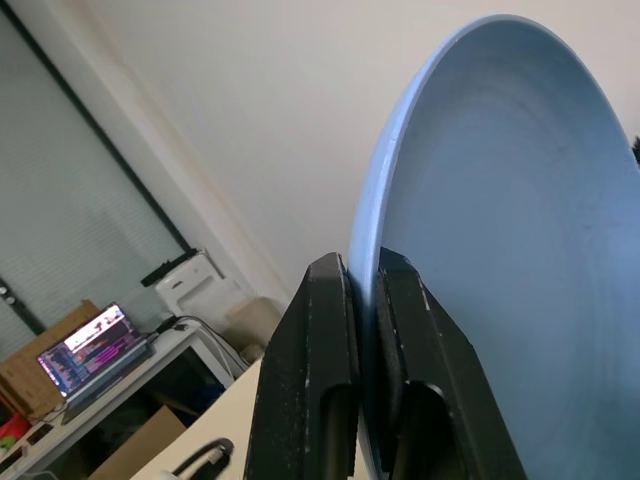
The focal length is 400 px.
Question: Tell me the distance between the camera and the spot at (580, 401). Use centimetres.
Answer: 16.2 centimetres

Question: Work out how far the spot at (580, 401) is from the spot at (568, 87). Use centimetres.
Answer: 13.0 centimetres

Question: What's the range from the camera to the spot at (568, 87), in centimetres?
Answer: 16.0 centimetres

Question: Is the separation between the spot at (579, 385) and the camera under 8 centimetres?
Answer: no

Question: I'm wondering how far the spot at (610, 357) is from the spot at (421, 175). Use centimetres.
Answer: 13.5 centimetres

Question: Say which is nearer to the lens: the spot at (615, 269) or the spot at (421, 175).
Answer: the spot at (421, 175)

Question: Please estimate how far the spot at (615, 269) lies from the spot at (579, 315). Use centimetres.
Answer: 3.4 centimetres

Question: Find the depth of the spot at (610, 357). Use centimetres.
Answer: 17.6 centimetres

